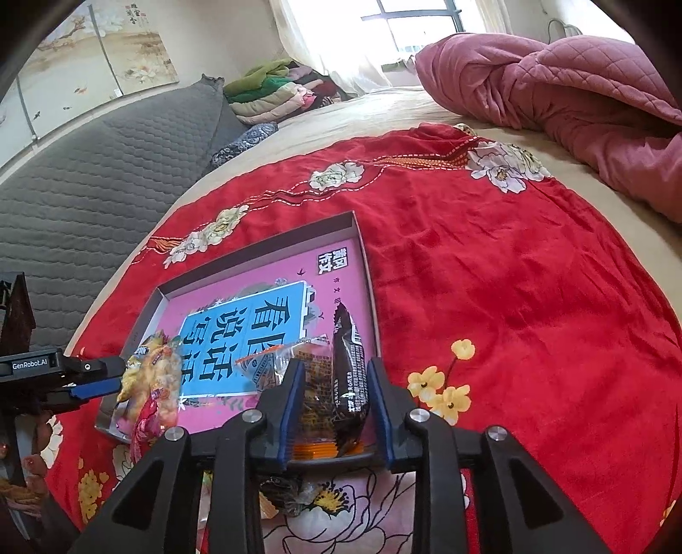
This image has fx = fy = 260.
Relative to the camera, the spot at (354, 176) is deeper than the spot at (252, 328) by 148 millimetres.
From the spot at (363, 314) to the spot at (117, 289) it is 591 millimetres.
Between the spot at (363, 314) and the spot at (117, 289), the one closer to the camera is the spot at (363, 314).
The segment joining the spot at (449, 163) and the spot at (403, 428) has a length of 374 millimetres.
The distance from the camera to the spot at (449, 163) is 323 millimetres.
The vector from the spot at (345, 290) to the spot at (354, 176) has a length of 241 millimetres.
